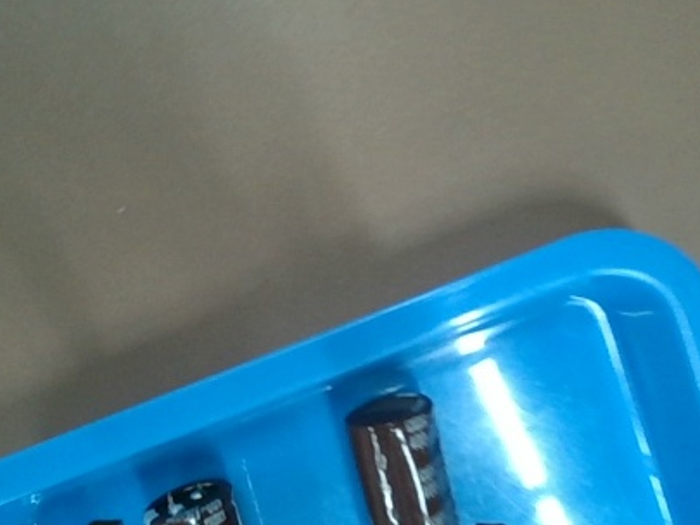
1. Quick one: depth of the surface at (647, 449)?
I'd estimate 0.233 m.
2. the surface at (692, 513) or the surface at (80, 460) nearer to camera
Pretty sure it's the surface at (80, 460).
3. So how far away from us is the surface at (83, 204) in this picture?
Maybe 0.223 m.
